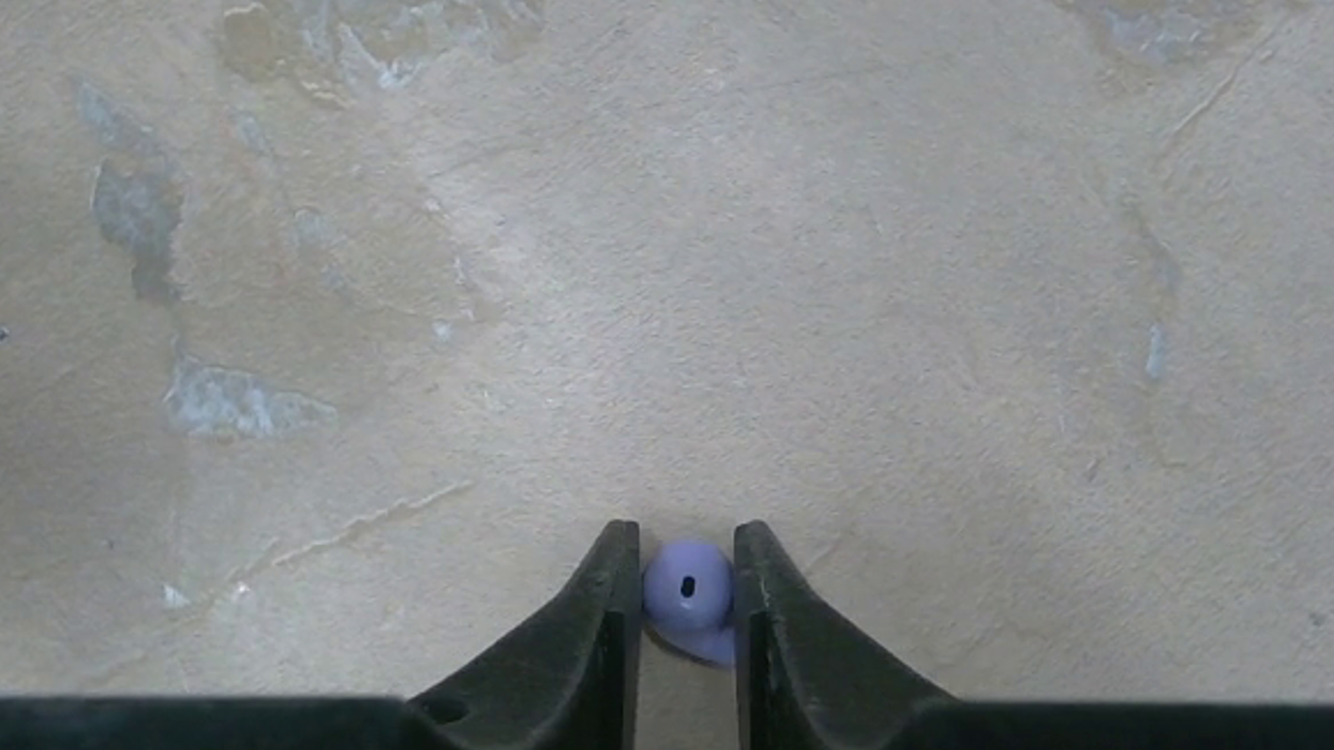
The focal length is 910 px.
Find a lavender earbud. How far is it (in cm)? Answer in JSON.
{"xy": [688, 578], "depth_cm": 14.5}
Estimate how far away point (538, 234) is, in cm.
15.6
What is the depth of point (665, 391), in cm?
15.5
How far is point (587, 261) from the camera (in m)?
0.156
